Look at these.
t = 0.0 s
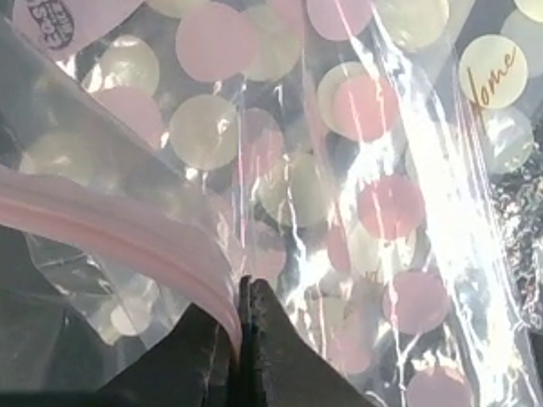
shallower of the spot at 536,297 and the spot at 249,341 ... The spot at 249,341
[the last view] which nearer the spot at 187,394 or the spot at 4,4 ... The spot at 187,394
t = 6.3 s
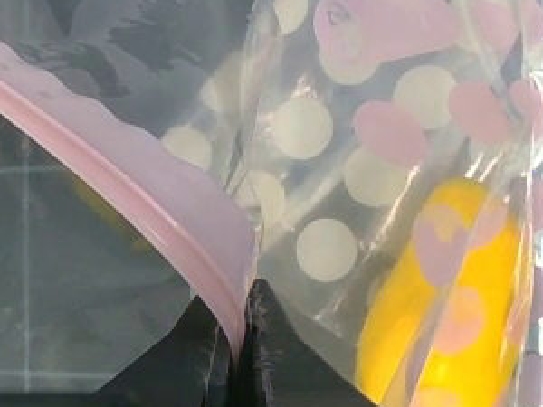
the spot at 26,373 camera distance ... 361mm
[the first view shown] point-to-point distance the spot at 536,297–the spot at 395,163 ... 86mm
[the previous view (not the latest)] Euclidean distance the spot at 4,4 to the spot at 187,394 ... 229mm
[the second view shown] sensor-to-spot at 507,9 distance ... 319mm
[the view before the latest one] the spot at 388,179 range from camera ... 281mm
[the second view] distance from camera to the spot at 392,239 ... 314mm
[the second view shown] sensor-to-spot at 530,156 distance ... 308mm
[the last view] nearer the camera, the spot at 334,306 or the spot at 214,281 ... The spot at 214,281
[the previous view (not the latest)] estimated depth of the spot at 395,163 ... 282mm
